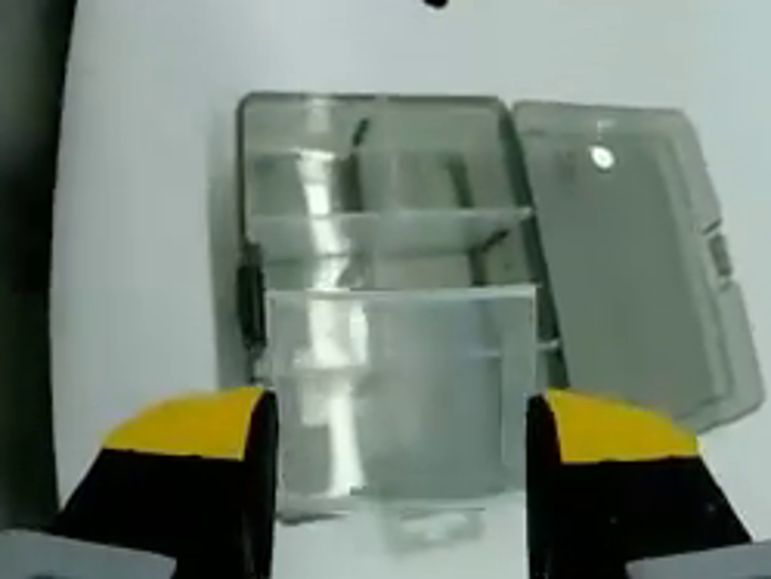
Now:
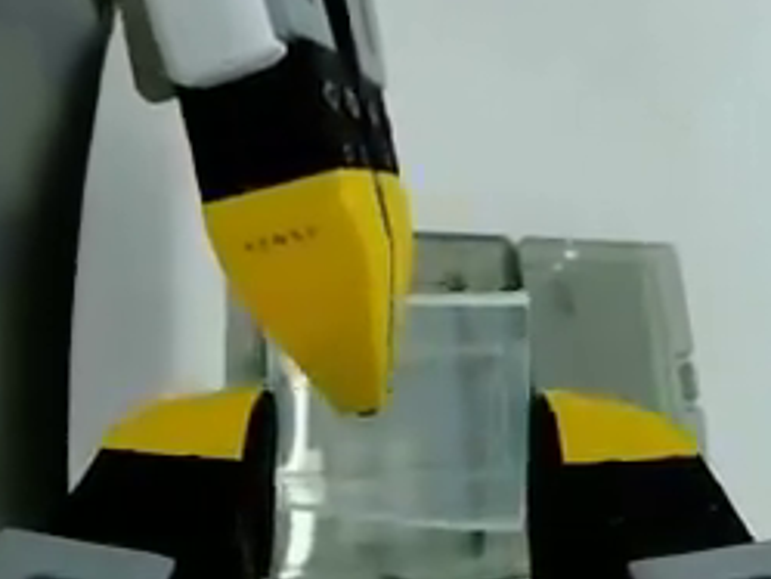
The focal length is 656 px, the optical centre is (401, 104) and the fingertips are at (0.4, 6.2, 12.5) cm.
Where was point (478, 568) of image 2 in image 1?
[498, 474]
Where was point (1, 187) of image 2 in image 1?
out of view
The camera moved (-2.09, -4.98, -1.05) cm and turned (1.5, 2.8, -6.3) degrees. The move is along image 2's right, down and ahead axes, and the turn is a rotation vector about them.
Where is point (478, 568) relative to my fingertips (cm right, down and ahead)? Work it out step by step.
Same point in image 1: (498, 474)
Lens distortion: too large to triangulate
Estimated depth ≈ 23.3 cm
Right of the camera ≈ 3.4 cm
Down from the camera ≈ 20.3 cm
From the fingertips = (right, down, depth) − fingertips = (3.4, 20.3, 23.3) − (0.4, 6.2, 12.5) = (3.0, 14.1, 10.8) cm
Would the fingertips close on that exact spot? no
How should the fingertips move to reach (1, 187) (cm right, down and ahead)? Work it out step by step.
Same point in image 1: out of view, so can't triangulate
Estimated depth ≈ 24.9 cm
Right of the camera ≈ -17.6 cm
Down from the camera ≈ 3.7 cm
From the fingertips = (right, down, depth) − fingertips = (-17.6, 3.7, 24.9) − (0.4, 6.2, 12.5) = (-18.0, -2.5, 12.4) cm
Would the fingertips close on that exact spot? no
